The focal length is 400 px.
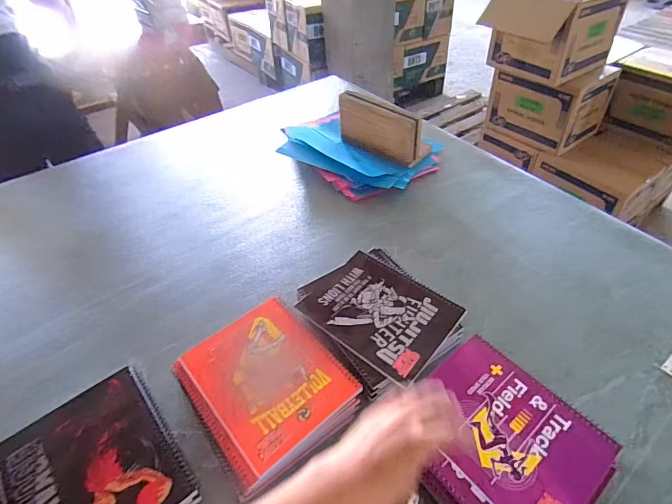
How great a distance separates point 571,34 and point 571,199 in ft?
3.552

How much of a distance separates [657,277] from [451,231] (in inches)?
13.76

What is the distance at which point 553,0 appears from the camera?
55.00 inches

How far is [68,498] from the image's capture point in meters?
0.446

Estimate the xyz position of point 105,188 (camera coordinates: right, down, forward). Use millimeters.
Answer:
(-496, -138, 934)

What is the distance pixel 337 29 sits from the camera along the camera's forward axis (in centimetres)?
237.3

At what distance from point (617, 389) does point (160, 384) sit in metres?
0.611

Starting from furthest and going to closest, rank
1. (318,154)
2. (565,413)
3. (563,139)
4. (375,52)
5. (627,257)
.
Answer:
(375,52)
(563,139)
(318,154)
(627,257)
(565,413)

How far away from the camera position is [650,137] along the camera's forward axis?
1.812 metres

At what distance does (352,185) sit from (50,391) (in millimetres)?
591

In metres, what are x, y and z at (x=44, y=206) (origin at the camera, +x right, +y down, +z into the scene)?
(-0.593, -0.093, 0.894)

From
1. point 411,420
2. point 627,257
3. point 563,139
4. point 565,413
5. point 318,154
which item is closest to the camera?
point 411,420

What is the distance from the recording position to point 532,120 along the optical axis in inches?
69.72

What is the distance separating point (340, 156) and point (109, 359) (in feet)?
1.914

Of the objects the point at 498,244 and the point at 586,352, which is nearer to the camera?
the point at 586,352

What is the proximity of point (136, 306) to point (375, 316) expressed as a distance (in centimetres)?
40.5

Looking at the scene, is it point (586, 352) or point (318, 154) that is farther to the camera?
point (318, 154)

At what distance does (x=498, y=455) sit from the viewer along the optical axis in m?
0.409

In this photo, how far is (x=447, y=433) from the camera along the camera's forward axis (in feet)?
1.101

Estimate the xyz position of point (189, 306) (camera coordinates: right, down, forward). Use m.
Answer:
(-0.232, 0.089, 0.675)

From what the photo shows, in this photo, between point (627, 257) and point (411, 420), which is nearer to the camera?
point (411, 420)

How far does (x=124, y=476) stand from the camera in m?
0.453

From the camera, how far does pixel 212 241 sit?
0.777 m
